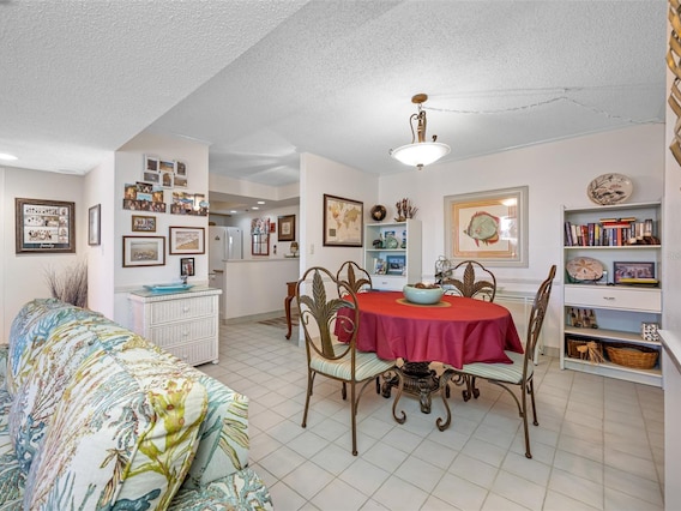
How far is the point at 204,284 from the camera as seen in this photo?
324 cm

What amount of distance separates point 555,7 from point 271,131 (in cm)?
227

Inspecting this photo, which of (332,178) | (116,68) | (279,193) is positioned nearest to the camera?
(116,68)

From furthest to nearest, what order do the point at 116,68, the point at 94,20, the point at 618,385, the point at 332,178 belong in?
the point at 332,178
the point at 618,385
the point at 116,68
the point at 94,20

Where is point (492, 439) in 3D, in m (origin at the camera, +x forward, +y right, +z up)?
(1.93, 0.92, -1.12)

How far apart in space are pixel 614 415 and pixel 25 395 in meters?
3.34

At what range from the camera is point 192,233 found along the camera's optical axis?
3168 mm

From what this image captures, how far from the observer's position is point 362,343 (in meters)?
2.07

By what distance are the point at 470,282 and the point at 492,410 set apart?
1.14 m

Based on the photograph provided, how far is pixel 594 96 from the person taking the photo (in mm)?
2488

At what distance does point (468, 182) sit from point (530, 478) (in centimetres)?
325

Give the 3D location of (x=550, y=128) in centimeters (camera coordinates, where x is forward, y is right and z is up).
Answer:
(314, 206, 125)

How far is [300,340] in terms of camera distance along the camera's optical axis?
3.80 m

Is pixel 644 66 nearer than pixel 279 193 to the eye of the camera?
Yes

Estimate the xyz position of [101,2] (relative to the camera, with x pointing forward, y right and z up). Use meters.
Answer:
(1.08, -0.89, 0.93)

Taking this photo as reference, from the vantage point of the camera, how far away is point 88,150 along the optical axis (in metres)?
2.63

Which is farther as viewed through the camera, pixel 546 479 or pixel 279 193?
pixel 279 193

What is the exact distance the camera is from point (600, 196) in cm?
319

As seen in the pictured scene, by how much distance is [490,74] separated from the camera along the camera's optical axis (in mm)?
2121

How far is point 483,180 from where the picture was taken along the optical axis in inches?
154

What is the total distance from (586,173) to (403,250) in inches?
81.9

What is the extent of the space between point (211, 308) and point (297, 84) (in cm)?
217

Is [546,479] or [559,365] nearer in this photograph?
[546,479]
